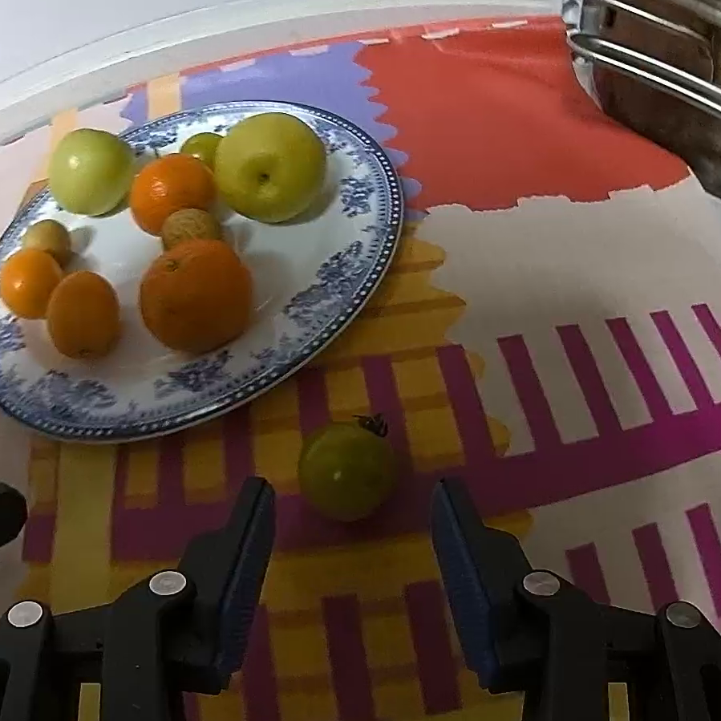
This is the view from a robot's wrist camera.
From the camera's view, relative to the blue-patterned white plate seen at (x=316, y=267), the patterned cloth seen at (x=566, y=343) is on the right.
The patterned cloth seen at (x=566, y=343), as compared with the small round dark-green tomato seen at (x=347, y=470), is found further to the right in the image.
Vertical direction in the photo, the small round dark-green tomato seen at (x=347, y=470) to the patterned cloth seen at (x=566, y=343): up.
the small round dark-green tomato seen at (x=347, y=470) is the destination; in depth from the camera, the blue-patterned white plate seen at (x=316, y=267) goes closer
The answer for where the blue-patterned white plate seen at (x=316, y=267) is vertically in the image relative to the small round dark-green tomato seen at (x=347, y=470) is up.
